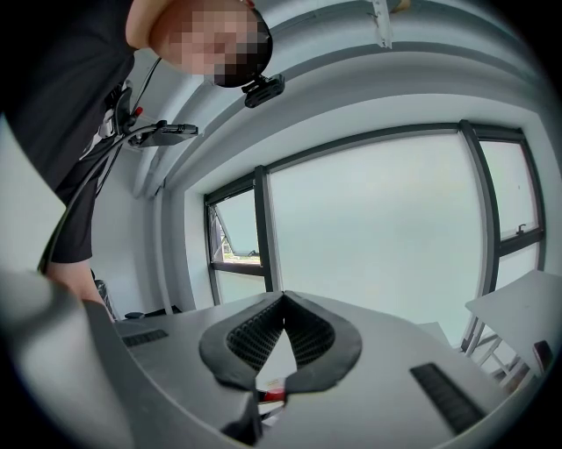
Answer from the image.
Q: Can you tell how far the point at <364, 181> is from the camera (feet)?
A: 2.5
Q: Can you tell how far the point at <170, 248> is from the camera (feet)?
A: 5.2
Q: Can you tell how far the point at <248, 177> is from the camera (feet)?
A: 3.7
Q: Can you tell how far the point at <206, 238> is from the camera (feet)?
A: 4.8
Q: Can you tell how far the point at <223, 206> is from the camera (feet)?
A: 4.8
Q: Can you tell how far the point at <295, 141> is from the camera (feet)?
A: 2.5
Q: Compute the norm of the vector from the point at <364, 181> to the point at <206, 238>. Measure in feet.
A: 5.4
